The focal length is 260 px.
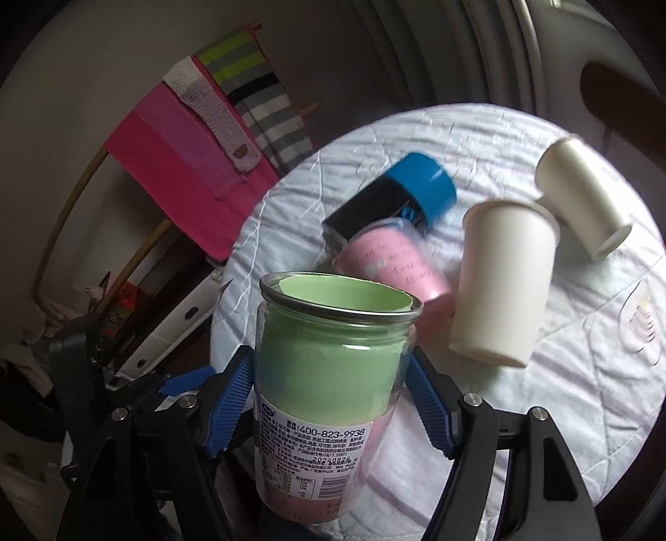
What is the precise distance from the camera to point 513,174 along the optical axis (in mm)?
203

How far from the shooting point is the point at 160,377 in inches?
7.91

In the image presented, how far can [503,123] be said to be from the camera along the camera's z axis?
0.804 feet

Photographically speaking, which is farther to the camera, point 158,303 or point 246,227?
point 158,303

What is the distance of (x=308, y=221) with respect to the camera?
305 millimetres

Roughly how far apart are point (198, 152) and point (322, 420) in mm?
1038

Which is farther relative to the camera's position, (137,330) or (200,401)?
(137,330)

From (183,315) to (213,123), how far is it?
0.992 metres

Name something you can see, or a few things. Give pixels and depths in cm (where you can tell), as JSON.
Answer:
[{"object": "quilt-covered round worktop", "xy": [583, 375]}, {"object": "clear jar", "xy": [333, 375]}, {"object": "black-and-blue can", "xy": [396, 200], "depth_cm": 18.4}, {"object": "pink cup", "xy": [396, 266], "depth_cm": 15.4}]

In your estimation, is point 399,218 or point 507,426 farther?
point 399,218

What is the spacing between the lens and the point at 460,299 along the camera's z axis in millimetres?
136

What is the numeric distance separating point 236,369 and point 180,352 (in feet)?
5.297

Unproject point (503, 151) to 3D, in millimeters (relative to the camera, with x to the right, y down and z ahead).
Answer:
(210, -160, 223)

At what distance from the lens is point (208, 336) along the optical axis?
1.348 metres

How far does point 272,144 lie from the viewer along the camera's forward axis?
88.8 cm

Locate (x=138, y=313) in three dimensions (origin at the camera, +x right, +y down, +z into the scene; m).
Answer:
(-1.107, 0.163, 1.194)

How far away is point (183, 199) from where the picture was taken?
2.901 feet

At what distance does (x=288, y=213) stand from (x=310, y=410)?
290 mm
